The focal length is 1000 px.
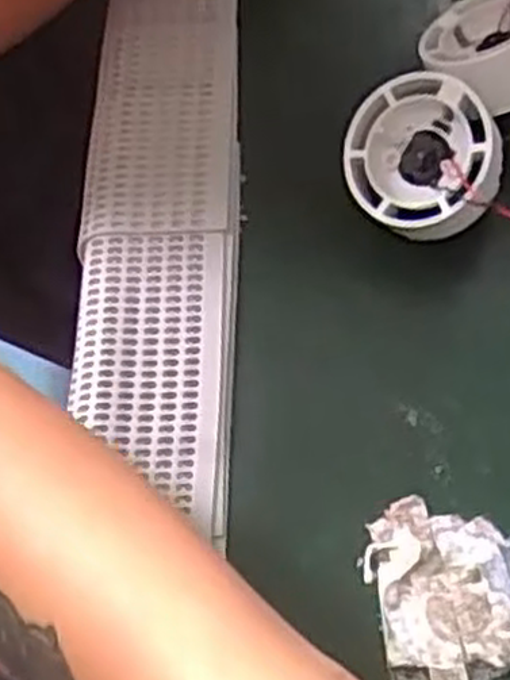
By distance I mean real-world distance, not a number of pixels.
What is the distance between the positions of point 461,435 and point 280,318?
0.09m

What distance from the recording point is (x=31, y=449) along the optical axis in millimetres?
294

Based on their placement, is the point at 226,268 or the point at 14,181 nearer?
the point at 226,268

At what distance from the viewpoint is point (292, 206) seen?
1.379 feet

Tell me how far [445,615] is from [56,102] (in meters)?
0.36

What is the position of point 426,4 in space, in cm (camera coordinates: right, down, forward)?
(7.5, -14.3, 46.4)

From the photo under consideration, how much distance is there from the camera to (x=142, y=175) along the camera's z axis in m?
0.42

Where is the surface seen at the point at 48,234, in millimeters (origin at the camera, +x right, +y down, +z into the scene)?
(-127, -62, 641)

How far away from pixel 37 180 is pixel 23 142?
0.093ft

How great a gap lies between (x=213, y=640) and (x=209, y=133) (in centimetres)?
25.6

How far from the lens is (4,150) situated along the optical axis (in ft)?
1.94

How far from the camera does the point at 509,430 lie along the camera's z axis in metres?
0.36

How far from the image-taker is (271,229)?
416 millimetres

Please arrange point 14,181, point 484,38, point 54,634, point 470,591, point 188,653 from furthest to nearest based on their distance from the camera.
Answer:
1. point 14,181
2. point 484,38
3. point 470,591
4. point 54,634
5. point 188,653

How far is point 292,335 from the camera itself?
39.3 centimetres

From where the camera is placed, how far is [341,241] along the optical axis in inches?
16.04

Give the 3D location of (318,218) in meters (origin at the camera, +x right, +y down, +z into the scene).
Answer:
(0.026, -0.047, 0.415)

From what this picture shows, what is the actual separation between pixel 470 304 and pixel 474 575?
0.11 meters

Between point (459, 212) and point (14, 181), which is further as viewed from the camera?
point (14, 181)

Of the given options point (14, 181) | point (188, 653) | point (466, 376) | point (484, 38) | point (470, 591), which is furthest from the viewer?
point (14, 181)

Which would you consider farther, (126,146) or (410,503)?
(126,146)

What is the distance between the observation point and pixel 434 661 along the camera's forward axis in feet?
1.03

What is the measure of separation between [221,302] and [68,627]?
0.18 metres
